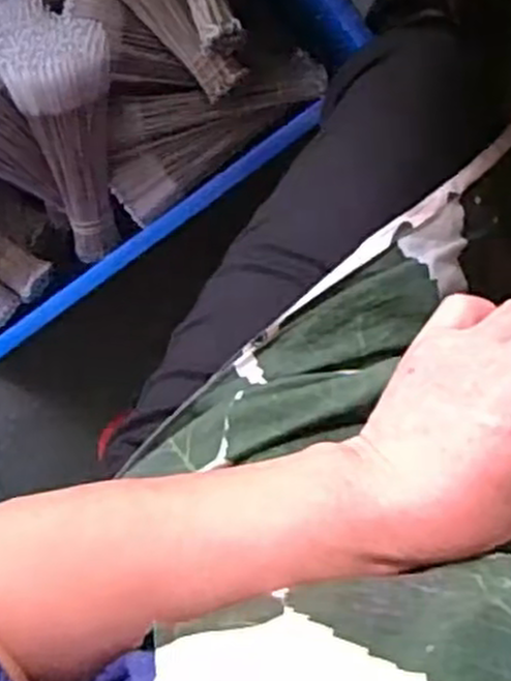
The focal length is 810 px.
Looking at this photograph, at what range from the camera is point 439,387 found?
34.5 centimetres

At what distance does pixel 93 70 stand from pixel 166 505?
0.492 metres

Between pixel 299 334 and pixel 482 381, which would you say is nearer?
pixel 482 381

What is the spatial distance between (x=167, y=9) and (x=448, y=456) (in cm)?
57.4

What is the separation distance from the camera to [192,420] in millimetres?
444

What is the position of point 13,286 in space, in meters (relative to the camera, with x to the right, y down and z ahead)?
(-0.260, -0.058, 0.854)

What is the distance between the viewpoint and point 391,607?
0.285 metres

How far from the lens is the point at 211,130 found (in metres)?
0.819

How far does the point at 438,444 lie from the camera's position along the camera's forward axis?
1.098ft

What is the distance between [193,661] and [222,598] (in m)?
0.085

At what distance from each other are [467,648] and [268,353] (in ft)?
0.711

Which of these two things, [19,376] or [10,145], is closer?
[10,145]

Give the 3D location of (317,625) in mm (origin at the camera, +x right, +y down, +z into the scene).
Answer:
(18, 85, 257)

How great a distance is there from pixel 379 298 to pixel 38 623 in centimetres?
25.3

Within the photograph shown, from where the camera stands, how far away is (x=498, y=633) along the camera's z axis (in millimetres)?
272

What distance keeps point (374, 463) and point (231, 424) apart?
0.109 metres

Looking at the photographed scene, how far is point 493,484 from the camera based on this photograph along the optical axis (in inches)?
12.89

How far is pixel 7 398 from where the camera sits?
42.48 inches

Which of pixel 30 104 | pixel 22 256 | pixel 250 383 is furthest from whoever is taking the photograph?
pixel 22 256

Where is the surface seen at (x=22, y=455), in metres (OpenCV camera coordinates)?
(-0.323, 0.159, 1.120)

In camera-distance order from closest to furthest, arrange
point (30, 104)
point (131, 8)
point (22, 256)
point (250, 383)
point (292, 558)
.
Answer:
point (292, 558) < point (250, 383) < point (30, 104) < point (131, 8) < point (22, 256)

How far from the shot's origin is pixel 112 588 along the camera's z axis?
314 mm

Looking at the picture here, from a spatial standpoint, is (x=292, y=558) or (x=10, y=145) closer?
(x=292, y=558)
